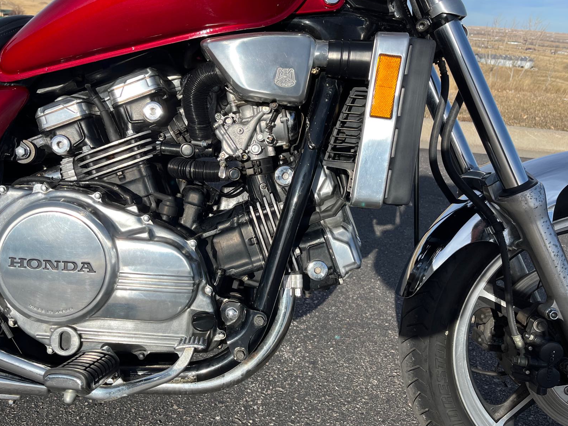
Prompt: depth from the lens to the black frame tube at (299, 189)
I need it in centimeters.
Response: Roughly 106.6cm from the viewpoint.

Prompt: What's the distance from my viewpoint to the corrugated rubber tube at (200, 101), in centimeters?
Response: 109.8cm.

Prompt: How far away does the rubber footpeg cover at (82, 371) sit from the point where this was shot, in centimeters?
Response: Looks like 109.3cm.

